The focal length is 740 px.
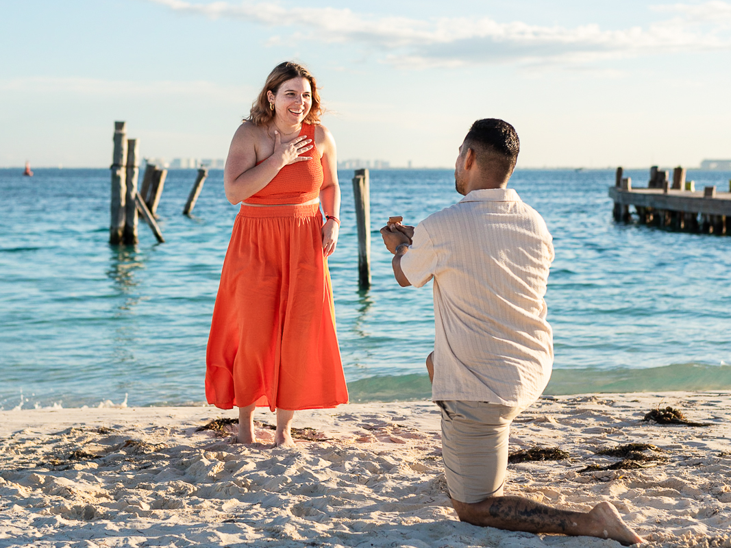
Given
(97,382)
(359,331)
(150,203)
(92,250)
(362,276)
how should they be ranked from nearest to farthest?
(97,382) → (359,331) → (362,276) → (92,250) → (150,203)

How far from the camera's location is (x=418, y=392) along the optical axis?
6735mm

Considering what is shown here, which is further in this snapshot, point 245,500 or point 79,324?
point 79,324

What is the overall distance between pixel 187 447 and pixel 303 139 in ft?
6.31

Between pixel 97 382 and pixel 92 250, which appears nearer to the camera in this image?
pixel 97 382

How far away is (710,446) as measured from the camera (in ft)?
13.9

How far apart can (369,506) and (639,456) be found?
163cm

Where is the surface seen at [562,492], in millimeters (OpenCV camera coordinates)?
(936, 1035, 3491)

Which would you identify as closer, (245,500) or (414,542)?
(414,542)

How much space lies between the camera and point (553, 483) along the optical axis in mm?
3635

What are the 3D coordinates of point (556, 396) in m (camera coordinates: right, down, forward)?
(1.52, 0.98, 5.85)

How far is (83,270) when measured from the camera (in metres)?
15.4

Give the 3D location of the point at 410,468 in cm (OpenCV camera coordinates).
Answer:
(24, 103, 392)

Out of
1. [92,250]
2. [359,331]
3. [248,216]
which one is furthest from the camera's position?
[92,250]

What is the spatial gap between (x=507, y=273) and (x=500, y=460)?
0.76 metres

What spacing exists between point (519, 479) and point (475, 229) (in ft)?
5.23

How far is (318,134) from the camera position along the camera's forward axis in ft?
13.8

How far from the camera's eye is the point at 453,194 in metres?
68.9

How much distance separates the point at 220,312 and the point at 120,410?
79.5 inches

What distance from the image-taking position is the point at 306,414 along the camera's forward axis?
17.5 ft

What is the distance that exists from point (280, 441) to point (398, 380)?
2905mm

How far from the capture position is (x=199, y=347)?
28.0ft

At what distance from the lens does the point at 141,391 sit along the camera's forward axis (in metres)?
6.81
